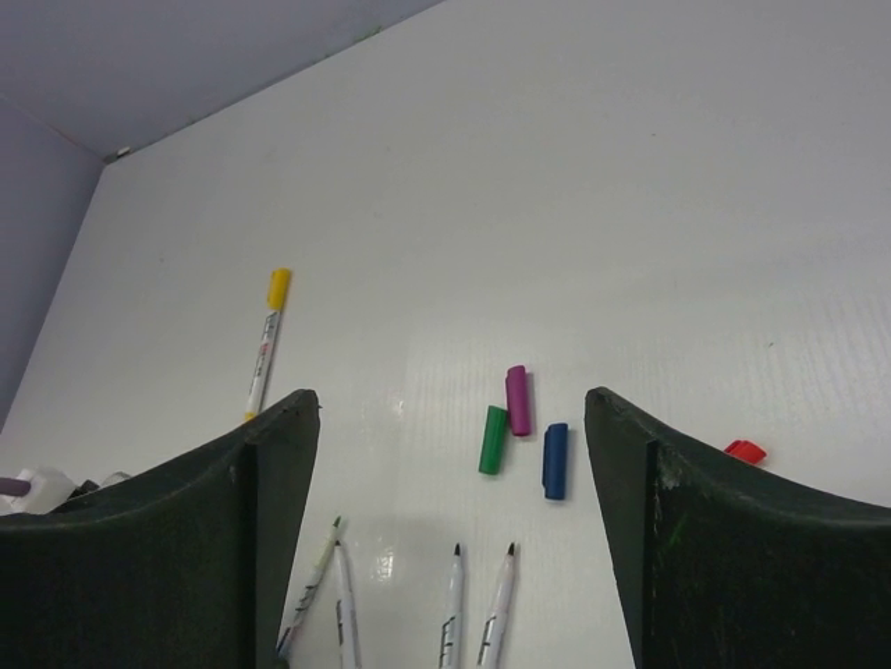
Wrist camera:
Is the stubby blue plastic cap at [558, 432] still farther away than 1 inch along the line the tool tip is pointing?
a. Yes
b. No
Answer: a
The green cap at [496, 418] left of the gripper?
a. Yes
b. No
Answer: b
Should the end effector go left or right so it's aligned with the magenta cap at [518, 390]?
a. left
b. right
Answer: b
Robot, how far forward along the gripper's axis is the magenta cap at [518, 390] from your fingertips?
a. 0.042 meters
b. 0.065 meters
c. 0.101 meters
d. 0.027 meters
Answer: c
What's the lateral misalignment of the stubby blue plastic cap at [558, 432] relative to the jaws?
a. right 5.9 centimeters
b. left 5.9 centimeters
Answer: a
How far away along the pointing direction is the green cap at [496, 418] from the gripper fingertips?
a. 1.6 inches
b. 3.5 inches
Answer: b
